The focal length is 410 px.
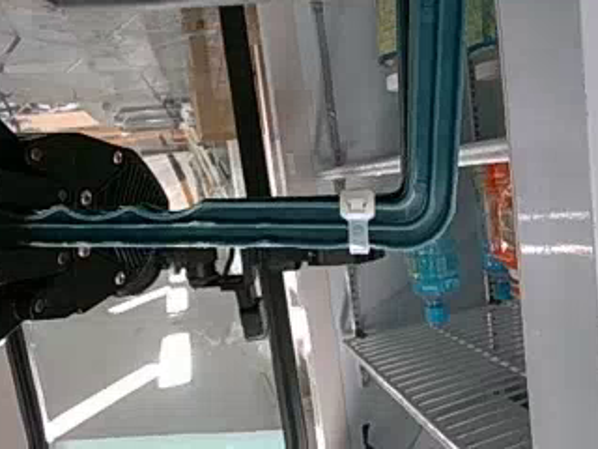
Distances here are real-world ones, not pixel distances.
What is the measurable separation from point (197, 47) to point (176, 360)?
58.7cm

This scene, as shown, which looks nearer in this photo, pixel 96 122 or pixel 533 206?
pixel 533 206

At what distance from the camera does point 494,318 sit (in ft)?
2.348

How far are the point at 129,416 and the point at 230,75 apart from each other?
2.195ft

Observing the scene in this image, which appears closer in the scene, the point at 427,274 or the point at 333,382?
the point at 427,274

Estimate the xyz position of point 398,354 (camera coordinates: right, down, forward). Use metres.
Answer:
(0.152, 0.199, 0.619)

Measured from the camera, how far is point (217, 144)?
0.746 m

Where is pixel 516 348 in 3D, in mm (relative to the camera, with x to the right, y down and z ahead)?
(312, 178, 580)

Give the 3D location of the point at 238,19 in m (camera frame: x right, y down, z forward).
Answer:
(-0.101, -0.341, 0.667)

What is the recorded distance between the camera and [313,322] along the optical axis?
0.694 meters

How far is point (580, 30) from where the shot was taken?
16.1 centimetres

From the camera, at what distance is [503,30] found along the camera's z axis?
0.193m

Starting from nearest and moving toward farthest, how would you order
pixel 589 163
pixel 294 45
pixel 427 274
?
1. pixel 589 163
2. pixel 427 274
3. pixel 294 45

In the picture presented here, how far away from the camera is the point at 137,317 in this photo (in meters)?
0.766

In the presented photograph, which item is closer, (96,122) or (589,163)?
(589,163)

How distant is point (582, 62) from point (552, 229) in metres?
0.072

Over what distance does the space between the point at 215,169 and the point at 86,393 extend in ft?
1.666

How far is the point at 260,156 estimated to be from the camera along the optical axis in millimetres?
683

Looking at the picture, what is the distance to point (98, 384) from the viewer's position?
30.69 inches

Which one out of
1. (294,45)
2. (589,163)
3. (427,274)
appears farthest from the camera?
(294,45)

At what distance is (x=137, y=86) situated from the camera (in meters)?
0.741

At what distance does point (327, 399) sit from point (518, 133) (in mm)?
614

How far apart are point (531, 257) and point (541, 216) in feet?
0.072
